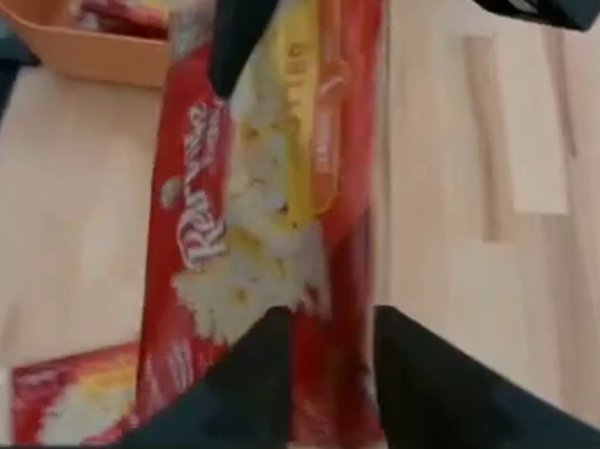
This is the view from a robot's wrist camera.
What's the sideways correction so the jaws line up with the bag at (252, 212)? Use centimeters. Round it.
Looks like 2 cm to the left.

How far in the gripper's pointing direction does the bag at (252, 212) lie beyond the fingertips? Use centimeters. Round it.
3 cm.

